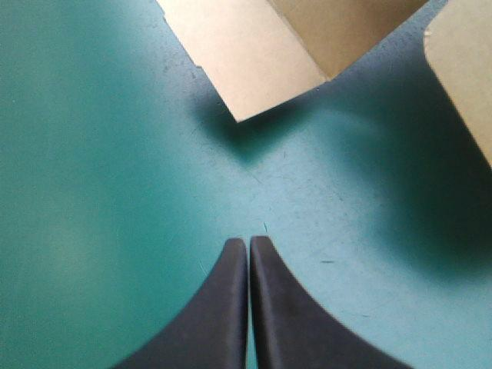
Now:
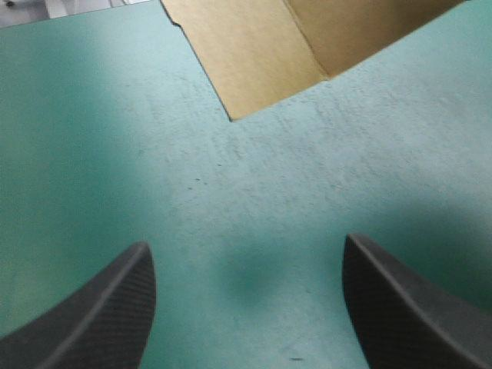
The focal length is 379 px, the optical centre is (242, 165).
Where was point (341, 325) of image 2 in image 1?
[382, 234]
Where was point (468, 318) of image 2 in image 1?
on the gripper
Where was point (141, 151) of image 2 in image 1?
[166, 68]
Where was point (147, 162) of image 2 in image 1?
[172, 78]
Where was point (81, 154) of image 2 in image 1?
[104, 73]
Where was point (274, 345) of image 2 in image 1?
[311, 252]
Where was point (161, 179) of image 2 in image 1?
[187, 95]
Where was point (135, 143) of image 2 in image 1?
[159, 59]
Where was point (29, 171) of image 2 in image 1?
[54, 91]
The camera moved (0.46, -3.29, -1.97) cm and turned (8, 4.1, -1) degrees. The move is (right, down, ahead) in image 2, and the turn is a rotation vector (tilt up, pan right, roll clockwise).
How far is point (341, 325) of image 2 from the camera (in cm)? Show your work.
Same point in image 1: (382, 234)
Lens distortion: small
With the camera's turn undone = (382, 234) rotated by (-8, -4.1, 1) degrees = (355, 290)
Parallax in y = 290 - 325 = -35 px
Pixels from centre = 290 - 165 = 125 px
Depth = (focal length × move down - pixels from centre × move ahead) / parallax = (379 × (-3.29) - 125 × (-1.97)) / (-35) = (-1246.91 - (-246.25)) / (-35) = -1000.66 / (-35) = 28.6 cm
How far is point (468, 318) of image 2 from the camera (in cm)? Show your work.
Same point in image 1: it moves with the camera, so can't triangulate
Depth by eye ≈ 7.2 cm
